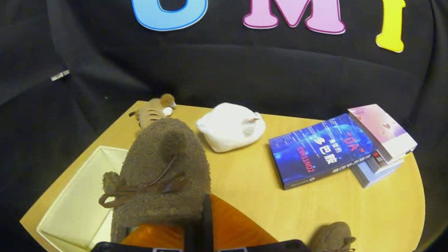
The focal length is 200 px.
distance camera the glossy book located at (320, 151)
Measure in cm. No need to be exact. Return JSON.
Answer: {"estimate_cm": 46}
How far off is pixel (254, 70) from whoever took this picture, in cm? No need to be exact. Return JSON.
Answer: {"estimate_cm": 69}
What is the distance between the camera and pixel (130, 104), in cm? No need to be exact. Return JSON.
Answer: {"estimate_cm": 94}
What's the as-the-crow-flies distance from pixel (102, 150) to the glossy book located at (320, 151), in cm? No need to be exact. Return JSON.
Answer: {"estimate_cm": 51}
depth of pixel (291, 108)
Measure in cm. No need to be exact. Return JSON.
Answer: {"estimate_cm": 77}
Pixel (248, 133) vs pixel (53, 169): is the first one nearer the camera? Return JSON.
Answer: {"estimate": true}
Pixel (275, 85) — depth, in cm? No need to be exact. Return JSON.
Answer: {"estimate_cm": 72}
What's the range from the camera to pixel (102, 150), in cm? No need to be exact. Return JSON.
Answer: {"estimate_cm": 37}
